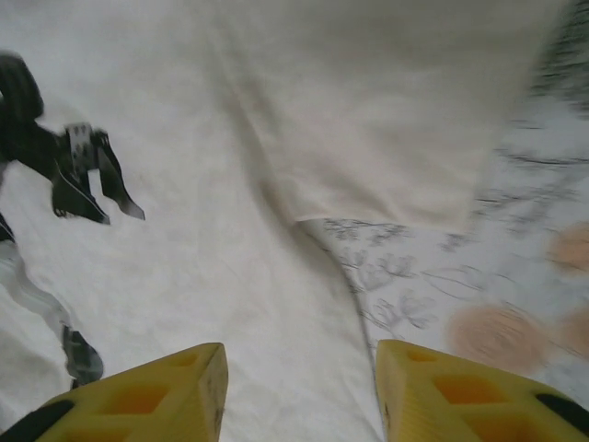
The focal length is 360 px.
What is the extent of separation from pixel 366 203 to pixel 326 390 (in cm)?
12.0

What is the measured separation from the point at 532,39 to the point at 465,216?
6.7cm

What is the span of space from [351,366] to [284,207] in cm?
9.6

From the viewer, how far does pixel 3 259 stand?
1.003ft

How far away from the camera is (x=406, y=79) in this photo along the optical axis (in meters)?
0.140

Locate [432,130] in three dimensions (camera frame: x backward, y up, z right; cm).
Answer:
(-14.2, 3.6, 5.4)

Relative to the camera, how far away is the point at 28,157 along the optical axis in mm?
243

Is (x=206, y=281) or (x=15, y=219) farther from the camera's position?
(x=15, y=219)

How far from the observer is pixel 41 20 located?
20.1cm

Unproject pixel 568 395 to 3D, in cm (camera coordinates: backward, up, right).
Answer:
(-15.7, -7.7, 12.0)

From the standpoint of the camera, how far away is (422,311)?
0.560ft

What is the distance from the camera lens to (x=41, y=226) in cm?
26.8

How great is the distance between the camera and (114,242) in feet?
0.793

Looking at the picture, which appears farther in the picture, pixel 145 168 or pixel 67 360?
pixel 67 360

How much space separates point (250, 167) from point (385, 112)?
0.070 m

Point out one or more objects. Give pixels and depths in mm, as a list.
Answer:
- short sleeve (386, 138): 150 mm

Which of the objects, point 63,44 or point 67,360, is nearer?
point 63,44

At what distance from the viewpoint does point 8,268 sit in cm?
30.6
